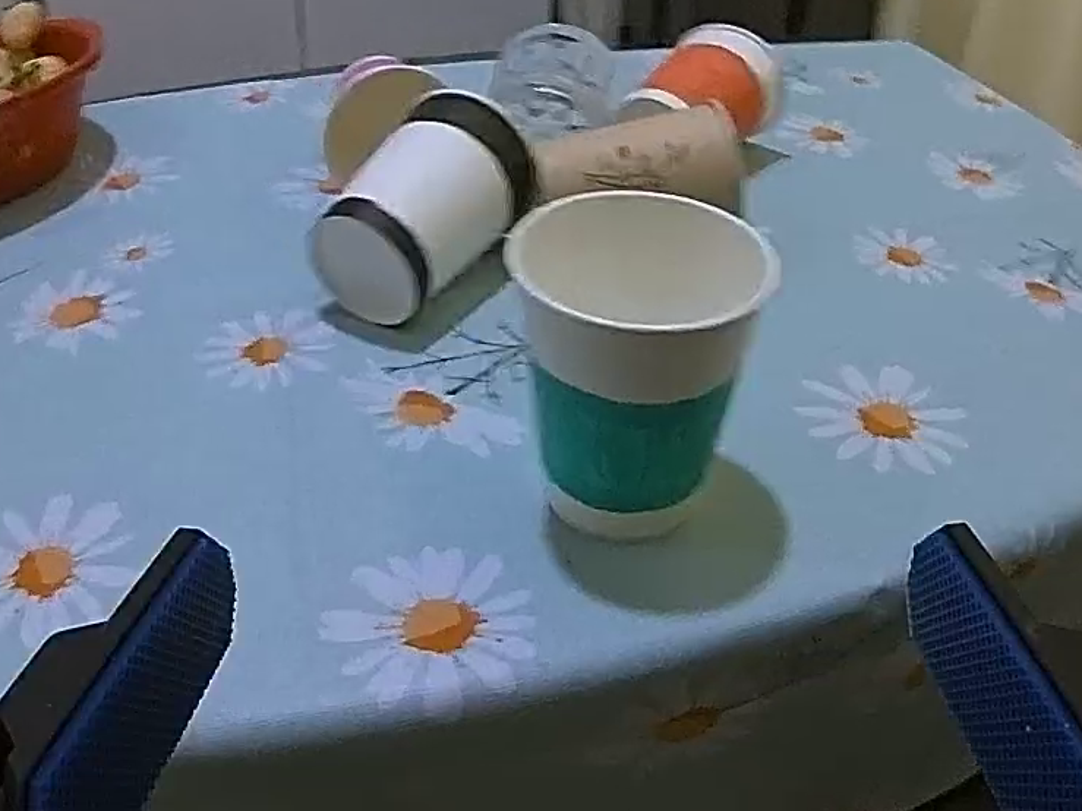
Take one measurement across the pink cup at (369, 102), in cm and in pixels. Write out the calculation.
Real size ≈ 6.0 cm
Endpoints: (323, 149), (410, 63)
Size in the image = √((410 − 323)² + (149 − 63)²) = 122 px
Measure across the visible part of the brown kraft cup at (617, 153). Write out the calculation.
Real size ≈ 9.3 cm
Endpoints: (535, 150), (744, 159)
Size in the image = √((744 − 535)² + (159 − 150)²) = 209 px
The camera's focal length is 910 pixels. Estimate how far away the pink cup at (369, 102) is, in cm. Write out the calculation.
Distance = focal length × real size ÷ size in the image = 910 × 6.0 ÷ 122 = 44.8 cm
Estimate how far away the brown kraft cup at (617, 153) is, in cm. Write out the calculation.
Distance = focal length × real size ÷ size in the image = 910 × 9.3 ÷ 209 = 40.5 cm
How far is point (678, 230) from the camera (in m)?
0.279
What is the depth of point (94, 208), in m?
0.450
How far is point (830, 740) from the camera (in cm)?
31.0
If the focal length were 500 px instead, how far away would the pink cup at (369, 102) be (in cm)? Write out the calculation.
Distance = focal length × real size ÷ size in the image = 500 × 6.0 ÷ 122 = 24.6 cm
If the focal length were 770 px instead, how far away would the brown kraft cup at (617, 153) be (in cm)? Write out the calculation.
Distance = focal length × real size ÷ size in the image = 770 × 9.3 ÷ 209 = 34.3 cm
